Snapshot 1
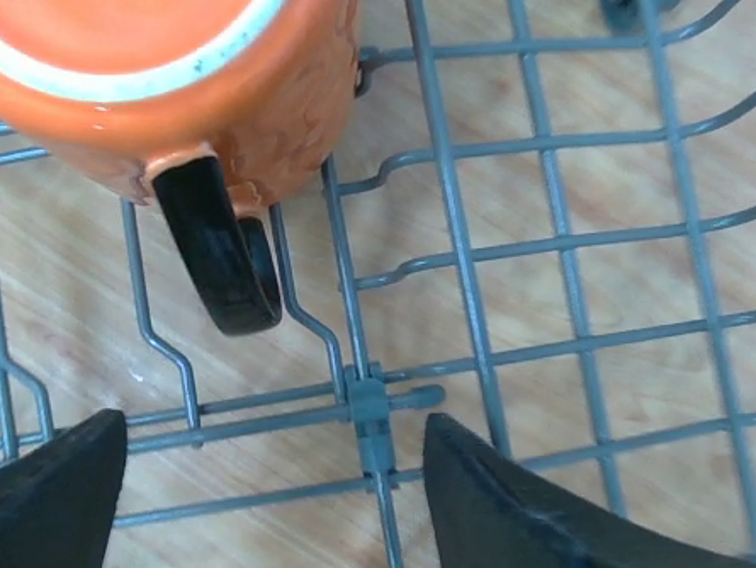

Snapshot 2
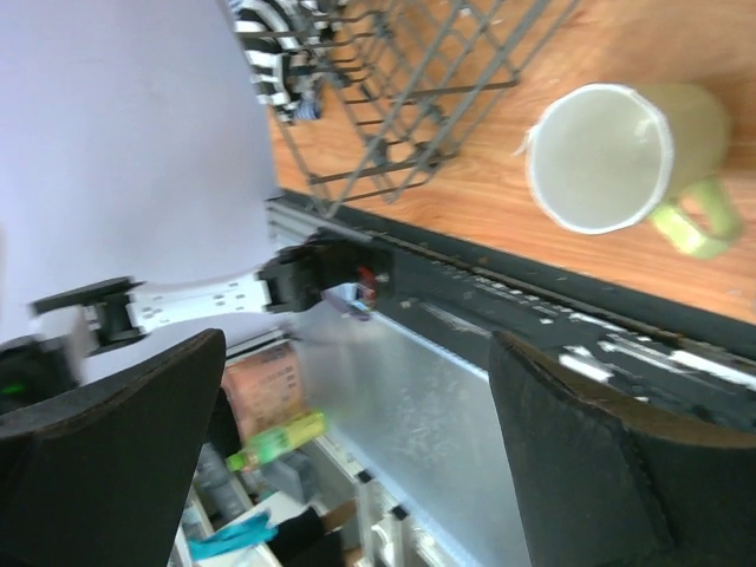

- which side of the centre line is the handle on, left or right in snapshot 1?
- Left
